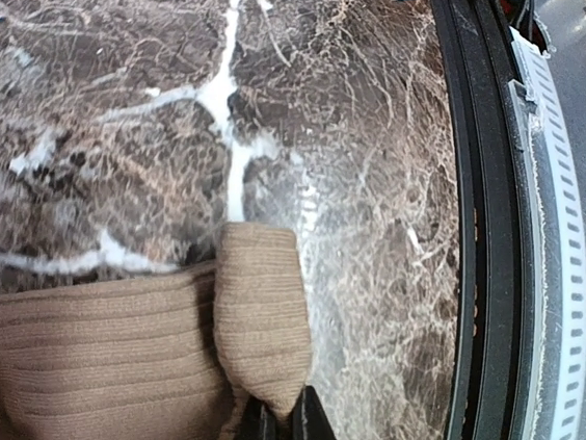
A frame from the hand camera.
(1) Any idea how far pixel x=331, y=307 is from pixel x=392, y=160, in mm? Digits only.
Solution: 65
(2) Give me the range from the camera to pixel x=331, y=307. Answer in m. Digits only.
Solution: 0.119
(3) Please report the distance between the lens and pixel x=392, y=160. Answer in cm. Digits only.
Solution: 14.3
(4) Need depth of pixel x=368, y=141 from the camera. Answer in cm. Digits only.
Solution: 14.1
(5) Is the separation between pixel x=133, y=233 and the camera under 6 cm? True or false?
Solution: false
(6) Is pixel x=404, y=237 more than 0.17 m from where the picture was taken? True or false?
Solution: false
